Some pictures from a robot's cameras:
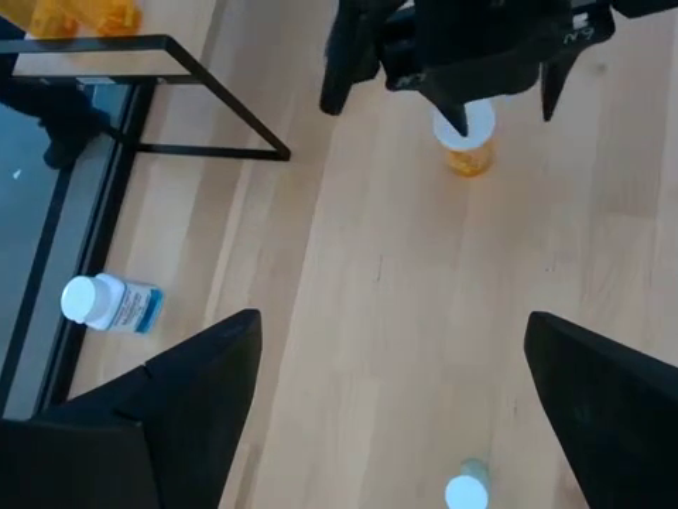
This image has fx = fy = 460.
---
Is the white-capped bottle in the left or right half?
left
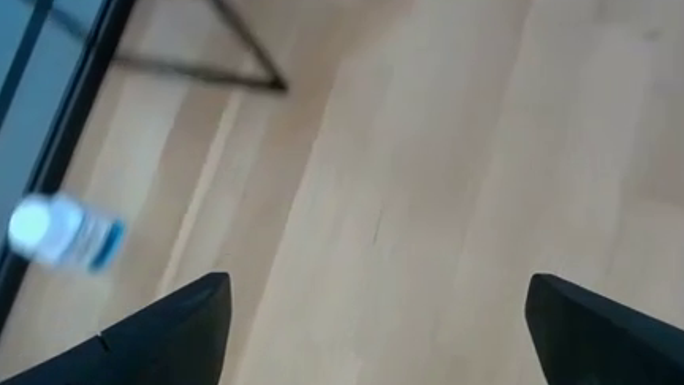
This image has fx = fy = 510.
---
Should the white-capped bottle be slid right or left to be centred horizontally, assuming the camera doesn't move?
right
